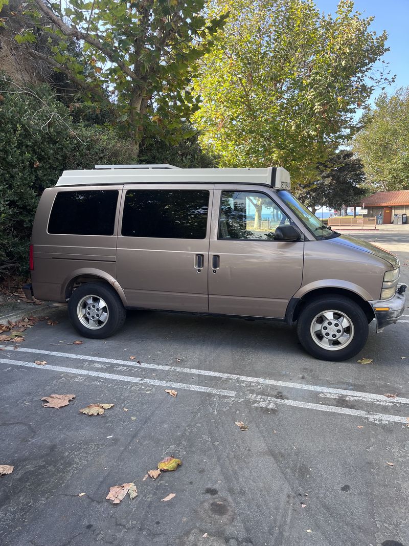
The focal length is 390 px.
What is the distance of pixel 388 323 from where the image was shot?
14.9ft

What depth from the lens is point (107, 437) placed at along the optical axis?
3.22 meters

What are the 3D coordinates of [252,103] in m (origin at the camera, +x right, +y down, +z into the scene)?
(2.23, -7.81, 18.23)

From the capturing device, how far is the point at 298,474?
278 cm

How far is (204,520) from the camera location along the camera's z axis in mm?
2359

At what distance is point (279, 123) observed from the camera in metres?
17.3

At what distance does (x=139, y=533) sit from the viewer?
7.42 feet

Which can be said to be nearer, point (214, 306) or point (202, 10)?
point (214, 306)

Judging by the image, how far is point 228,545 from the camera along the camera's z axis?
85.7 inches

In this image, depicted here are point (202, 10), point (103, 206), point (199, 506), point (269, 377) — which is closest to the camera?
point (199, 506)

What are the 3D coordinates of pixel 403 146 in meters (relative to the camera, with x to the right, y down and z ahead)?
(23.21, -14.82, 46.16)

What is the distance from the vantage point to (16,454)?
118 inches

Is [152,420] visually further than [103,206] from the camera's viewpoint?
No

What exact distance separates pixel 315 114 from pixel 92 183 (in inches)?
544

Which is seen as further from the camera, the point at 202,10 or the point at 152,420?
the point at 202,10

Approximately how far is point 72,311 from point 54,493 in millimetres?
3361

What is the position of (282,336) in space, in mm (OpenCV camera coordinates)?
(1146, 926, 5770)

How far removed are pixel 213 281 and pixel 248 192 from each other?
1206mm

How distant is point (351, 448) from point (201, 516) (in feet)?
4.41

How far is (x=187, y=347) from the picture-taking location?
5320mm

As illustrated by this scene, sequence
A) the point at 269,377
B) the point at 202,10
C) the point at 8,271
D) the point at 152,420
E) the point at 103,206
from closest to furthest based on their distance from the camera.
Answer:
the point at 152,420, the point at 269,377, the point at 103,206, the point at 8,271, the point at 202,10

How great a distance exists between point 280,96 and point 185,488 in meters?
18.6

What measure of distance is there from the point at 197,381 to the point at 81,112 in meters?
9.30
